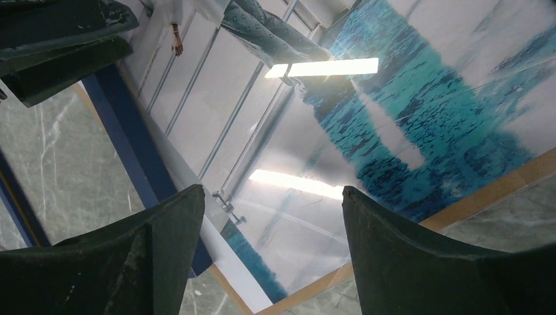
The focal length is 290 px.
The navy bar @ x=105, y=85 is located 16.2 centimeters from the end effector's fingertips.
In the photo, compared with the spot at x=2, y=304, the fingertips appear higher.
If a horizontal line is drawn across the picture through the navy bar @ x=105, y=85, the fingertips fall below it.
